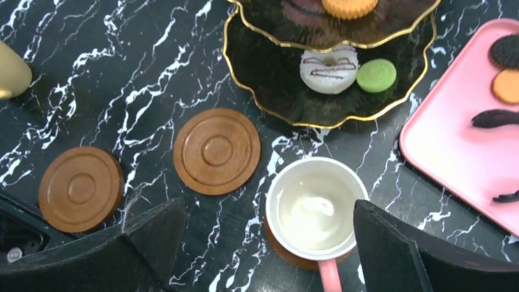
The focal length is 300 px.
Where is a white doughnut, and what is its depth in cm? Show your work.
Pixel: (330, 67)
Opposite edges: (300, 75), (358, 67)
Apparent size = sqrt((358 - 300)**2 + (75 - 67)**2) = 59 px
Actual size ~ 6.7 cm
Distance from the camera = focal length * actual size / apparent size = 300 * 6.7 / 59 = 34.1 cm
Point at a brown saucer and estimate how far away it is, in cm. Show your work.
Pixel: (81, 184)
Opposite edges: (40, 208), (120, 168)
Apparent size = sqrt((120 - 40)**2 + (208 - 168)**2) = 89 px
Actual size ~ 11.2 cm
Distance from the camera = focal length * actual size / apparent size = 300 * 11.2 / 89 = 37.8 cm
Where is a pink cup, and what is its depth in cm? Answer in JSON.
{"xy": [303, 228], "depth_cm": 33.1}
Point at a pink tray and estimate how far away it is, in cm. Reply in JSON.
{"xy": [484, 162], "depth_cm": 33.7}
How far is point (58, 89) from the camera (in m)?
0.426
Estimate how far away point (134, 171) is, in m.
0.386
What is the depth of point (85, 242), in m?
0.089
